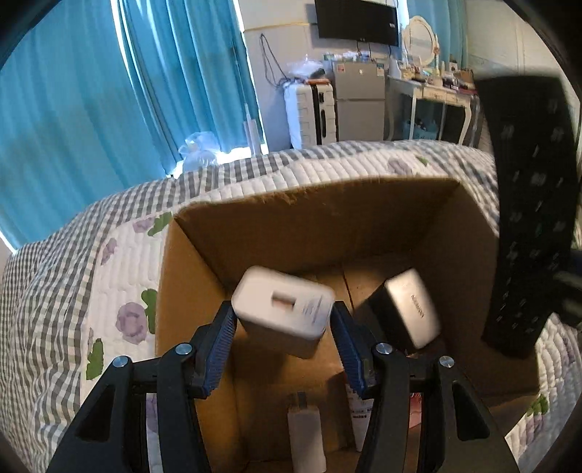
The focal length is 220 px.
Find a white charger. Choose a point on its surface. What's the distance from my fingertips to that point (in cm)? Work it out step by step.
Where the fingertips would meet: pixel (281, 307), depth ≈ 13.1 cm
White charger: pixel (284, 311), depth ≈ 10.0 cm
Forward = object depth - fingertip depth = 10.0 - 13.1 = -3.1 cm
Right of the fingertips ≈ 0.1 cm
Down from the fingertips ≈ -0.6 cm
Straight-line distance = √(forward² + right² + down²) = √((-3.1)² + 0.1² + (-0.6)²) = 3.2 cm
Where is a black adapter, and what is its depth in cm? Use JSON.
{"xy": [404, 313], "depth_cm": 15.2}
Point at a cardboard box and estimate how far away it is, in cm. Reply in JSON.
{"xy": [204, 284], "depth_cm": 15.5}
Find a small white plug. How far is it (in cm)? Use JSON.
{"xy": [304, 433], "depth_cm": 11.1}
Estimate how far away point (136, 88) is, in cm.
115.7
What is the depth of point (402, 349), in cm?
15.2
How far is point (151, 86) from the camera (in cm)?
124.7
